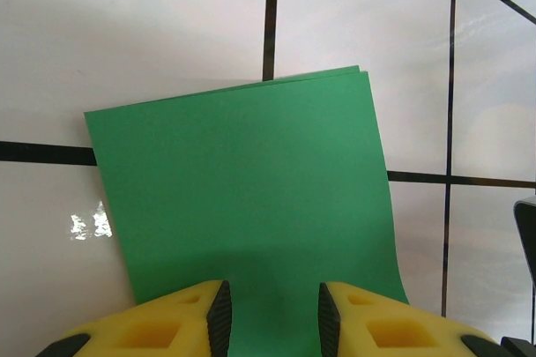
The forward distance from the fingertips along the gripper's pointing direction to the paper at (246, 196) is 1.6 centimeters.
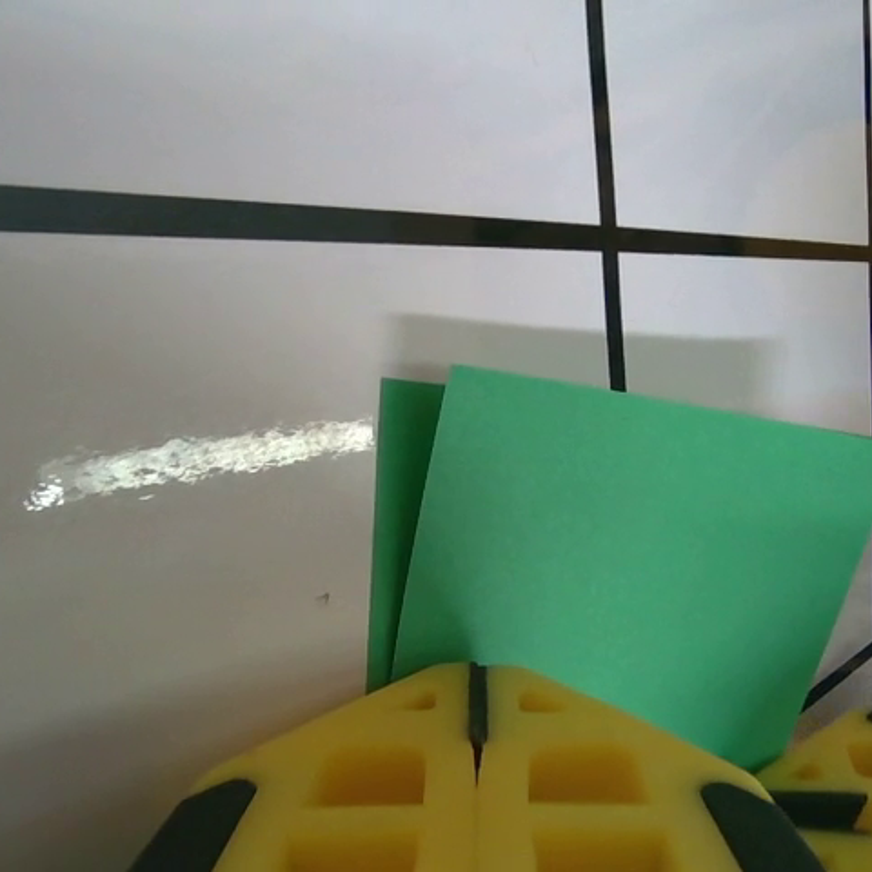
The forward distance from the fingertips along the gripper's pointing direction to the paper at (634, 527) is 2.1 centimeters.
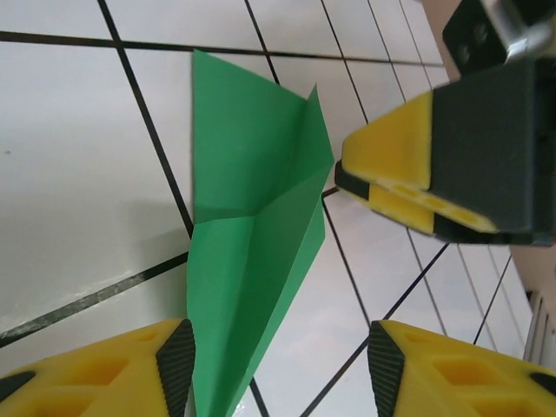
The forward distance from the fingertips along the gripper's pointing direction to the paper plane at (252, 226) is 8.1 centimeters.
